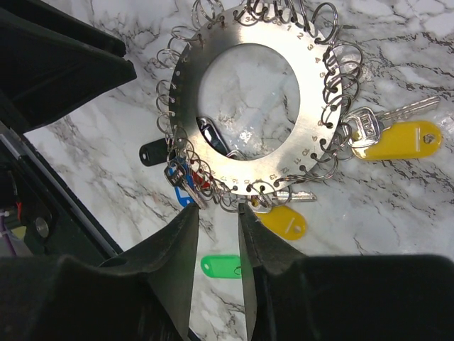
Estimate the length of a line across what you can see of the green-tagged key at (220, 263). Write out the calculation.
Real size: about 2.2 cm
Edges: (220, 255), (220, 278)
Apparent size = 278 - 255 = 23 px
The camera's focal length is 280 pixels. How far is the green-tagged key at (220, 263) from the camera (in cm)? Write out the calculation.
Depth = focal length * real size / apparent size = 280 * 2.2 / 23 = 26.8 cm
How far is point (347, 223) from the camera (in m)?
0.196
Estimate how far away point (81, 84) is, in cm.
18.6
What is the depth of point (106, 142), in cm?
30.2
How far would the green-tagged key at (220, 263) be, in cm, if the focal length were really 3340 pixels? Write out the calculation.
Depth = focal length * real size / apparent size = 3340 * 2.2 / 23 = 319.5 cm
